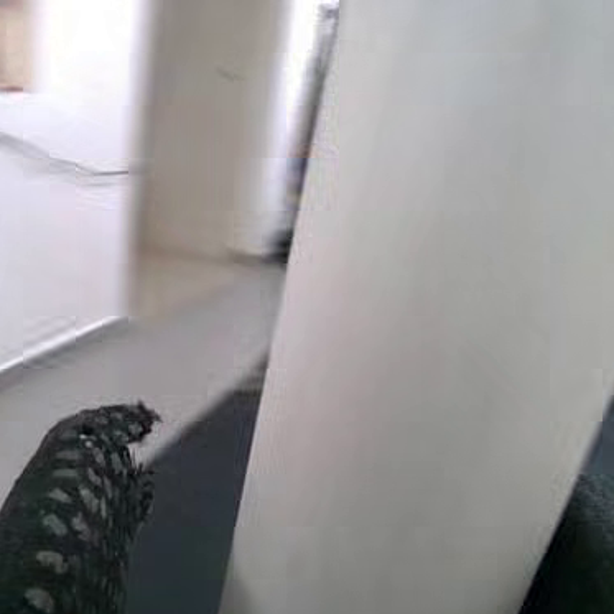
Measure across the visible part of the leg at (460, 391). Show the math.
True size ≈ 3.3 cm
Opposite edges: (270, 353), (599, 420)
Apparent size = √((599 - 270)² + (420 - 353)²) = 336 px
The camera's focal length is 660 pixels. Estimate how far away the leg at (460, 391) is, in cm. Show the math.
Depth = focal length × true size / apparent size = 660 × 3.3 / 336 = 6.5 cm
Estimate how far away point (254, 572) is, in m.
0.075
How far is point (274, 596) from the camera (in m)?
0.073
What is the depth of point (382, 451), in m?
0.063
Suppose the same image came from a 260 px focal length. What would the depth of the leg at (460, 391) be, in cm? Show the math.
Depth = focal length × true size / apparent size = 260 × 3.3 / 336 = 2.6 cm
